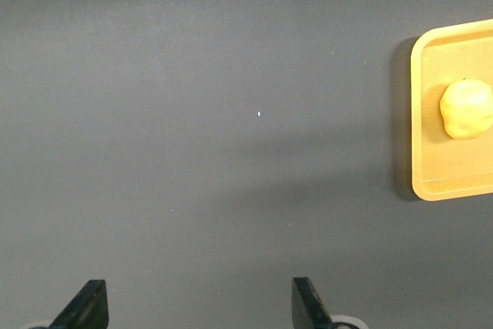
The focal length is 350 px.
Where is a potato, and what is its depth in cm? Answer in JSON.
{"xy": [468, 108], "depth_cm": 48.6}
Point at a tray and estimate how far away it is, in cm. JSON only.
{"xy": [428, 147], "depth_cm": 55.4}
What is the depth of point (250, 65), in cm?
52.9
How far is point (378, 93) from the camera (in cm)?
53.7
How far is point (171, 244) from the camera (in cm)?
61.0
